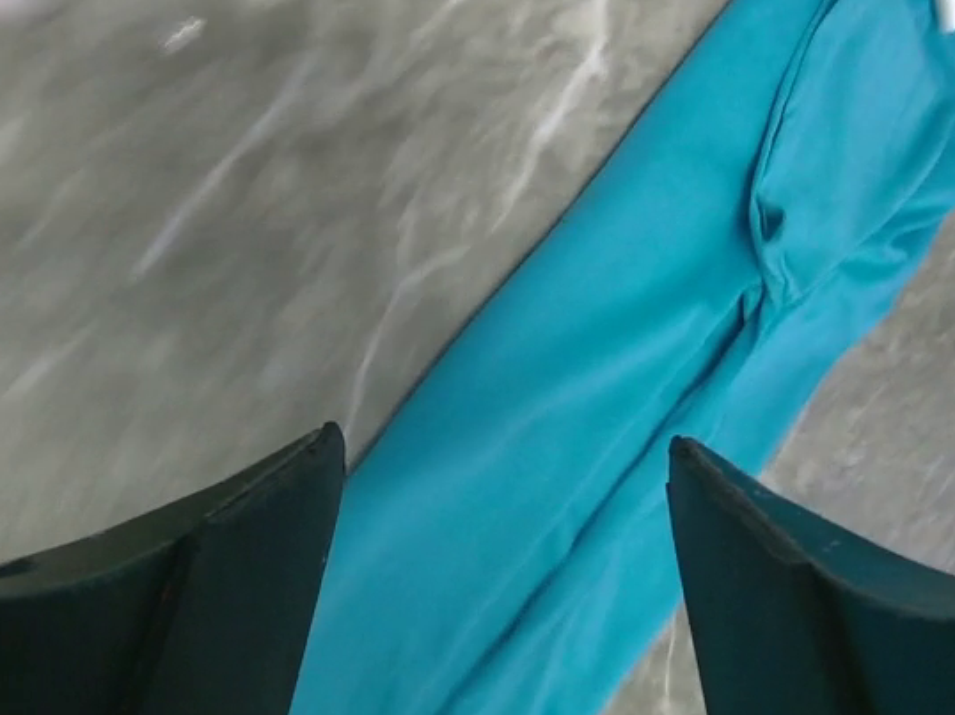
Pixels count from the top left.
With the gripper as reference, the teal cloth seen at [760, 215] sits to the right.
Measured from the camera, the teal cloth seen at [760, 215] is 32.1 cm away.
